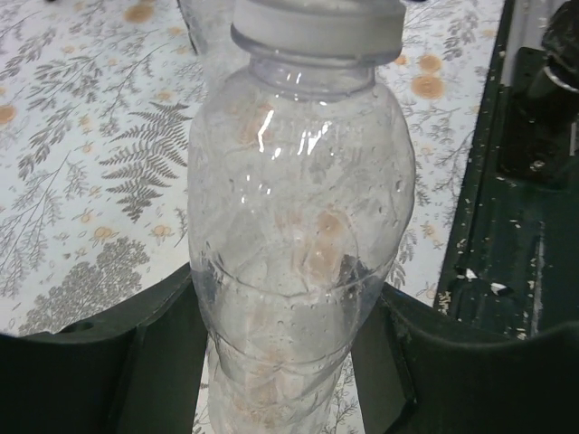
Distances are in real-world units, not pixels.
[INFO] the spot at pixel column 19, row 101 to the spot at pixel column 50, row 126 straight line: 62 millimeters
[INFO] the spot at pixel column 50, row 126 observed depth: 411 millimeters
[INFO] Euclidean distance the spot at pixel column 66, row 316 to the spot at pixel column 450, row 325: 342 millimeters
